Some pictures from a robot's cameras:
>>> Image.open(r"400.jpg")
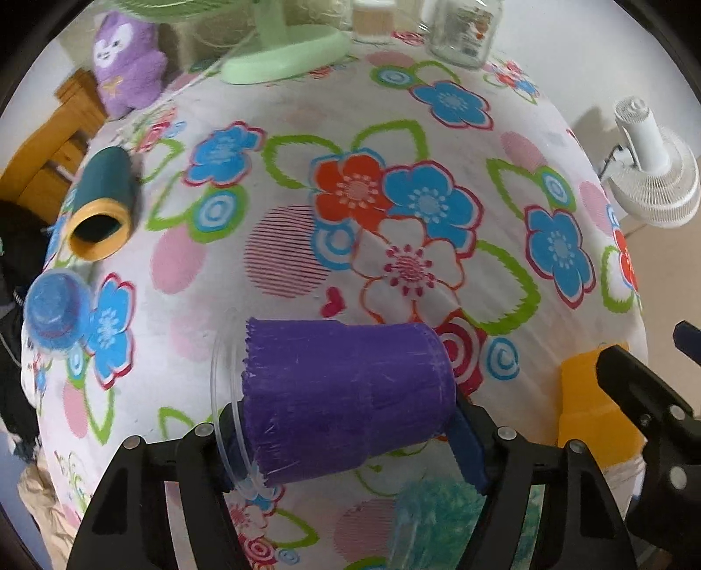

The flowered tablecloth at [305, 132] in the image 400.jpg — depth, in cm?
It's 18.7 centimeters away.
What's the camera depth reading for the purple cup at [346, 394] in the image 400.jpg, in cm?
Maybe 7.5 centimeters.
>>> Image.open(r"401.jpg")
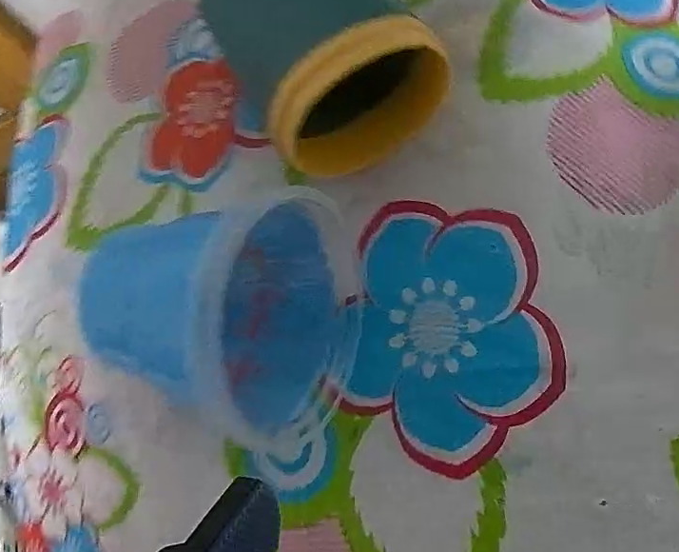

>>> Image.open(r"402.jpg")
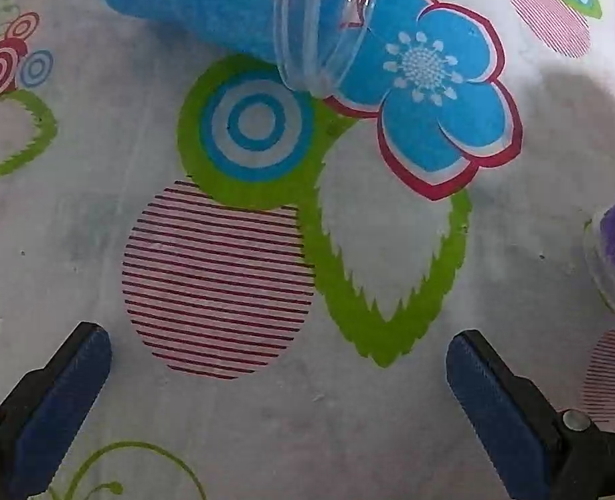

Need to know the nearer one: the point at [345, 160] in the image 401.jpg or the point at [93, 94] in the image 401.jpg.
The point at [345, 160] in the image 401.jpg sits closer.
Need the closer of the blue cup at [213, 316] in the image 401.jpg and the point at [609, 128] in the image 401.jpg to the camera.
The closer one is the blue cup at [213, 316] in the image 401.jpg.
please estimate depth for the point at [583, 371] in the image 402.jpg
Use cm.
Close to 12.8 centimeters.
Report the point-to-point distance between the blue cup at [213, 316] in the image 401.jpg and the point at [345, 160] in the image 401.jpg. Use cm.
About 9.9 centimeters, straight-line.
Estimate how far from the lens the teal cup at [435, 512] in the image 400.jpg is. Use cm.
Estimated at 8.8 centimeters.
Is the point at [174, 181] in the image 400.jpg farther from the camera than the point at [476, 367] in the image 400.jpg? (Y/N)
Y
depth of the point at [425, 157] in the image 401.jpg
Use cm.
21.8 centimeters from the camera.
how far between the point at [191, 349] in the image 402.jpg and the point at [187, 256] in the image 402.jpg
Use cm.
~2.8 centimeters
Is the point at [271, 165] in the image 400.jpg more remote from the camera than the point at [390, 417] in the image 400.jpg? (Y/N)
Y
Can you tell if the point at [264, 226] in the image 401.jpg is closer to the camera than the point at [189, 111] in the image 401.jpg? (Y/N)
Y
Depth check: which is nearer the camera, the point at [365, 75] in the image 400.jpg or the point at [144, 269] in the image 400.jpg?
the point at [144, 269] in the image 400.jpg
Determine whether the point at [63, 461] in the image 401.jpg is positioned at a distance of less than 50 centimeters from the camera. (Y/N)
Y
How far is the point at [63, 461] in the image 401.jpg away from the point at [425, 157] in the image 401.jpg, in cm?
The distance is about 20.4 centimeters.
